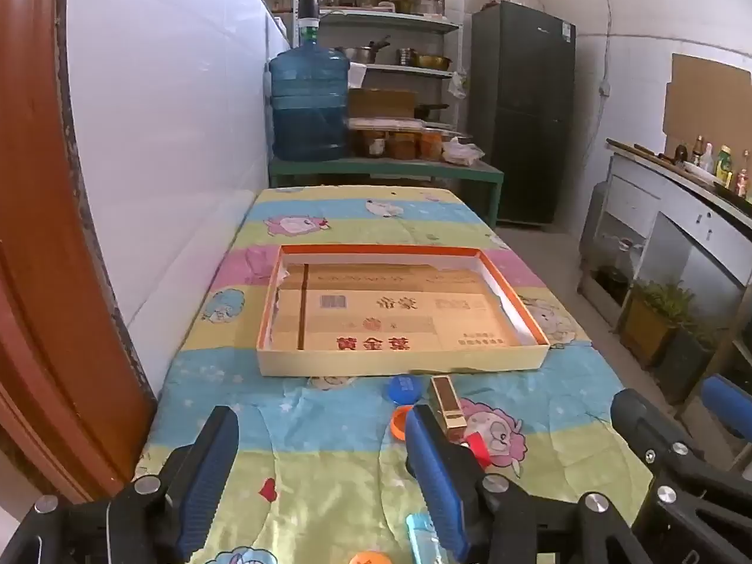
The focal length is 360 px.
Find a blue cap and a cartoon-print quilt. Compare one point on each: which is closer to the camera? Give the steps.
Blue cap: pixel (405, 389), depth ≈ 31.3 cm
Cartoon-print quilt: pixel (320, 488), depth ≈ 24.8 cm
Compare the depths: 24.8 < 31.3
Answer: cartoon-print quilt
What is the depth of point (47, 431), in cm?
21.7
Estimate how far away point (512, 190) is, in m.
1.980
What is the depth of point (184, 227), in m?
0.408
